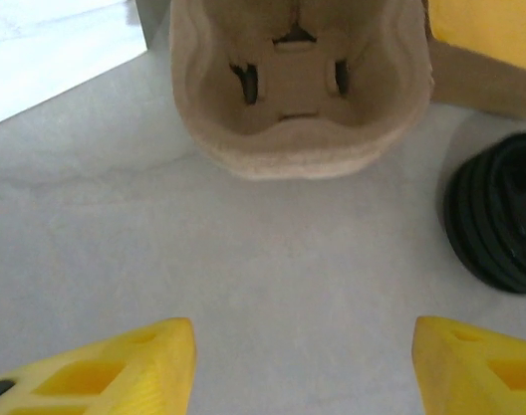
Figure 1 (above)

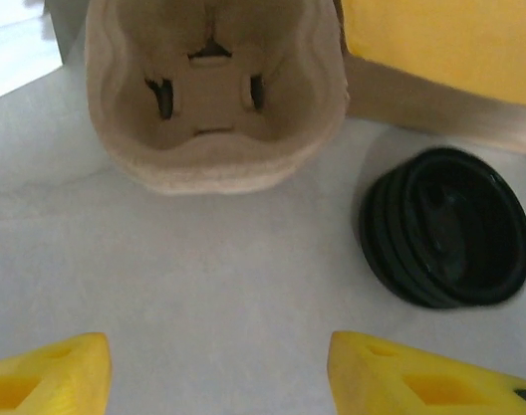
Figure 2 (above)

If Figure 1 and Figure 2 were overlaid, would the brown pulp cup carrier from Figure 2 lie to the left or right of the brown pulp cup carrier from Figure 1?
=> left
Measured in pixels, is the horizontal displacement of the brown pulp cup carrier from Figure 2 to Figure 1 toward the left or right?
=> right
